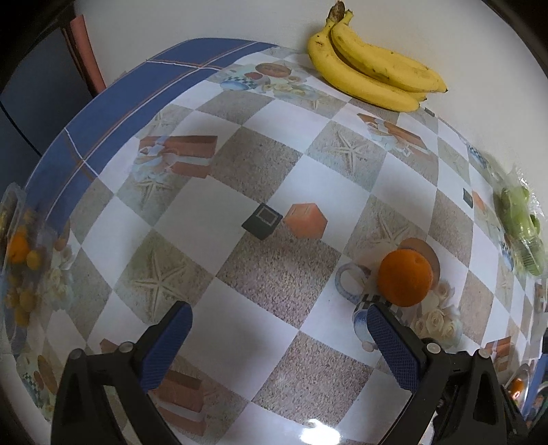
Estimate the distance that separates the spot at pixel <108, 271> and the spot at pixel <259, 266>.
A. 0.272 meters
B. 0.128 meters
B.

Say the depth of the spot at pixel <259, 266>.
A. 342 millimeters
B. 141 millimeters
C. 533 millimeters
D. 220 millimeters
B.

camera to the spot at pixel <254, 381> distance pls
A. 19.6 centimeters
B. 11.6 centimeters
B.

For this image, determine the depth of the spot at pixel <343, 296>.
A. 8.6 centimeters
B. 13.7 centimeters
B.

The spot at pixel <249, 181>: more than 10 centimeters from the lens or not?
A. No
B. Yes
B.

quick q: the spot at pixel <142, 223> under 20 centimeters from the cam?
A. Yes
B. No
A.

